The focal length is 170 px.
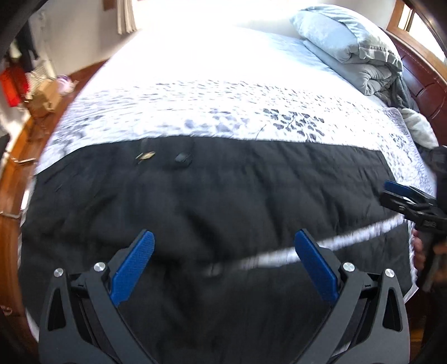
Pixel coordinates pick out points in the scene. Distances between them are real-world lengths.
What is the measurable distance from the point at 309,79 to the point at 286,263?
0.71 m

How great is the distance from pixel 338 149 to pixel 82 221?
0.52 meters

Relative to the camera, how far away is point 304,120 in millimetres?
398

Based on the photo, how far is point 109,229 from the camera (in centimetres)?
18.1

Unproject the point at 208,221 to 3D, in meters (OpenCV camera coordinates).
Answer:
(-0.020, 0.046, 0.210)

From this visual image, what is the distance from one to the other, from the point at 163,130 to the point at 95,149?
0.15m

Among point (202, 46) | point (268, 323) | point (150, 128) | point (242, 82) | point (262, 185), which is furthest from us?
point (202, 46)

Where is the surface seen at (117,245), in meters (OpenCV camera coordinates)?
(-0.137, 0.077, 0.178)

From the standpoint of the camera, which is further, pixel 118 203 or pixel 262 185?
pixel 262 185

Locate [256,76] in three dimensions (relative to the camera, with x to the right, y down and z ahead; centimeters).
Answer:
(10.8, -36.4, 49.9)

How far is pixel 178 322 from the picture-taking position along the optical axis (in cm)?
15.4

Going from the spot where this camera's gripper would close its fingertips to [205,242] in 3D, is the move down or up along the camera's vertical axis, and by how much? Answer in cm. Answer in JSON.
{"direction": "down", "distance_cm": 3.6}

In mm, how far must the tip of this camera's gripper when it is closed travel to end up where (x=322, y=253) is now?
75

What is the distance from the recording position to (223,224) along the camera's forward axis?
0.21m

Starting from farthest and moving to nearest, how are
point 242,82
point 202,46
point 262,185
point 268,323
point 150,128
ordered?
point 202,46 → point 242,82 → point 150,128 → point 262,185 → point 268,323

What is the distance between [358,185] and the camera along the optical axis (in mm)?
290

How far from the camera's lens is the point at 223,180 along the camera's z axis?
0.25 m

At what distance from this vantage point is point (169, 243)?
0.619 feet

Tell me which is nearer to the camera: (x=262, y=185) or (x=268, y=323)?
(x=268, y=323)

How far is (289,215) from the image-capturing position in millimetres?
249

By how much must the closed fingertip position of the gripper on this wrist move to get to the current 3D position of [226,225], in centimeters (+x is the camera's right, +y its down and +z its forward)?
(0.2, 1.7, 8.0)

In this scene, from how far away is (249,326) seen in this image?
167mm

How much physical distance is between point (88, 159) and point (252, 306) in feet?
1.22

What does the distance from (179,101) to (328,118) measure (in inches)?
16.77

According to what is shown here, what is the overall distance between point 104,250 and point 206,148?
228mm

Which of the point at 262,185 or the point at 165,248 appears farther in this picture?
the point at 262,185

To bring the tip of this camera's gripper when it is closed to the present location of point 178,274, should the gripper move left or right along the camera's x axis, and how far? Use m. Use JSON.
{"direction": "left", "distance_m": 0.056}
